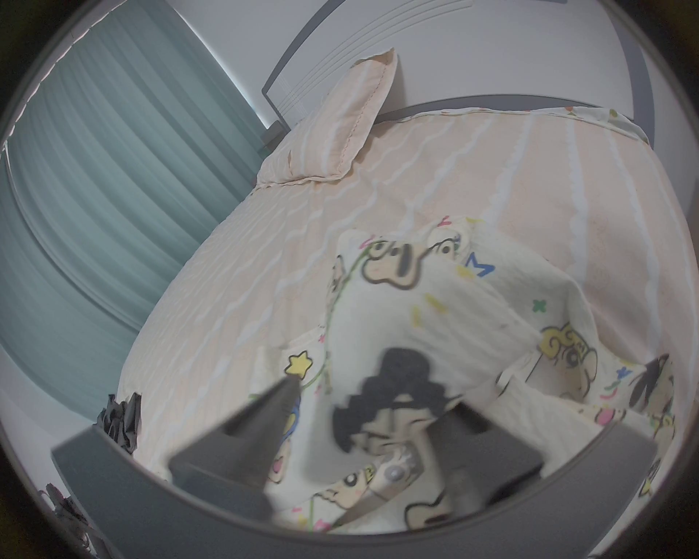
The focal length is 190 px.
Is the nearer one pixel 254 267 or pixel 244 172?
pixel 254 267

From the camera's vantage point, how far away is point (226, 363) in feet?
0.581

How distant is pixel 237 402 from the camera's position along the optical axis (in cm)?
13.9

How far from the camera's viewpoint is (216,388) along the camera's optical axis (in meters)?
0.161

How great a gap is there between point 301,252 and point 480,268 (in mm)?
191

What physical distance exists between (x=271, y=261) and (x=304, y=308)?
0.122 m

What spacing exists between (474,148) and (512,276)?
23.9cm

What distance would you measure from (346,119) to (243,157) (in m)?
1.227

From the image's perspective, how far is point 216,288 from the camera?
0.315 meters

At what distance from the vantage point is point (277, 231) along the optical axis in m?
0.313

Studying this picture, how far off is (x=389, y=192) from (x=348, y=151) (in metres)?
0.208

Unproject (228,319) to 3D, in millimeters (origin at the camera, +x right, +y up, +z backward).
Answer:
(-162, -53, -226)

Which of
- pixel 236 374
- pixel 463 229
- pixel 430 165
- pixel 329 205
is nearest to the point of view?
pixel 463 229

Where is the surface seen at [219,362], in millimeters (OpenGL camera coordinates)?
(-152, -97, -184)

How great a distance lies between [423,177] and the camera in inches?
8.15

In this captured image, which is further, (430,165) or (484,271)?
(430,165)

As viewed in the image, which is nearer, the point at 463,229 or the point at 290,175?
the point at 463,229

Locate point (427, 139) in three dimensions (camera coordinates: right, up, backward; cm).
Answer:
(14.0, 25.0, -27.4)

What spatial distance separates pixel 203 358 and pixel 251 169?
1473 mm

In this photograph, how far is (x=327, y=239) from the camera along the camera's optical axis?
0.710ft

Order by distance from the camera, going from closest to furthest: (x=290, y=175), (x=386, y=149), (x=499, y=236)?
(x=499, y=236)
(x=386, y=149)
(x=290, y=175)

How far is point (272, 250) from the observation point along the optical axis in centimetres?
27.3

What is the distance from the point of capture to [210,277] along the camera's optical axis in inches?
15.10
